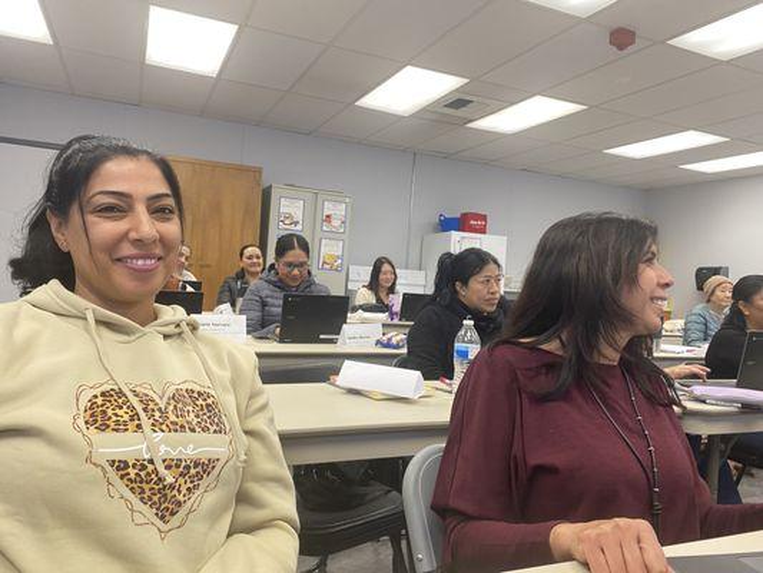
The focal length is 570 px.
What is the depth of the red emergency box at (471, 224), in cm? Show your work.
Opposite edges: (458, 222), (487, 222)
Physical size: about 36.3 cm
Size in the image = 487 - 458 = 29 px
Distance = focal length * physical size / size in the image = 570 * 36.3 / 29 = 713.5 cm
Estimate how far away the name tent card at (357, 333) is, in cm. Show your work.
Opposite edges: (339, 335), (382, 335)
Physical size: about 24.9 cm
Size in the image = 382 - 339 = 43 px
Distance = focal length * physical size / size in the image = 570 * 24.9 / 43 = 330.1 cm
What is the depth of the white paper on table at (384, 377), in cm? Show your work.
Opposite edges: (338, 373), (424, 388)
Physical size: about 30.2 cm
Size in the image = sqrt((424 - 338)^2 + (388 - 373)^2) = 87 px
Distance = focal length * physical size / size in the image = 570 * 30.2 / 87 = 197.9 cm
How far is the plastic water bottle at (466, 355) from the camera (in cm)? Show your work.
Opposite edges: (469, 318), (454, 392)
Physical size: about 31.8 cm
Size in the image = sqrt((469 - 454)^2 + (392 - 318)^2) = 76 px
Distance = focal length * physical size / size in the image = 570 * 31.8 / 76 = 238.5 cm
